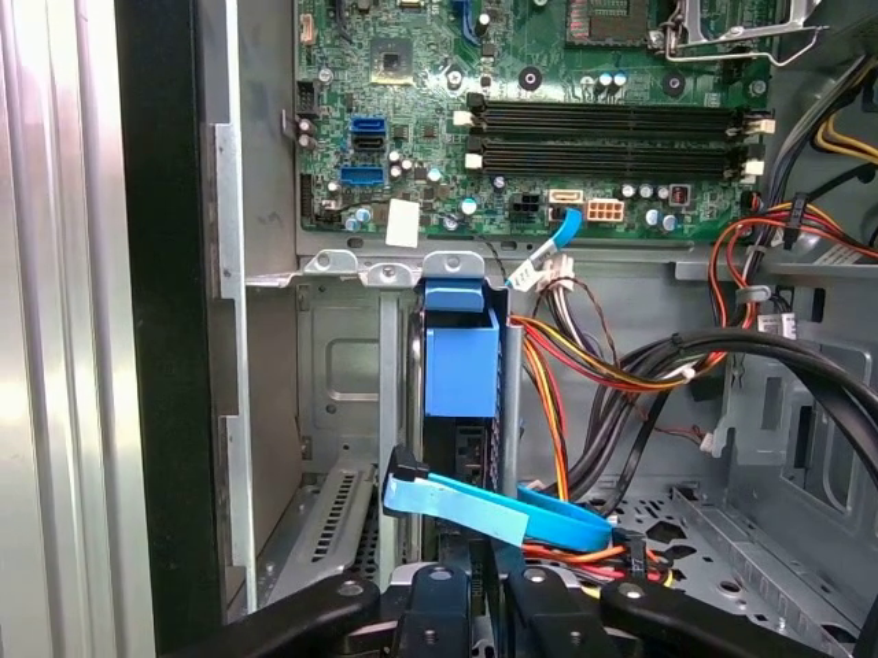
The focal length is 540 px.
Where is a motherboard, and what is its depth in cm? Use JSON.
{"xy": [549, 111], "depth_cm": 28.6}
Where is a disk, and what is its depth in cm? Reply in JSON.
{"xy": [461, 359], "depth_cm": 16.1}
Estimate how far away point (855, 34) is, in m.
0.26
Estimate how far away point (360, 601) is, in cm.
10.2
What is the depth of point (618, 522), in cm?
30.1
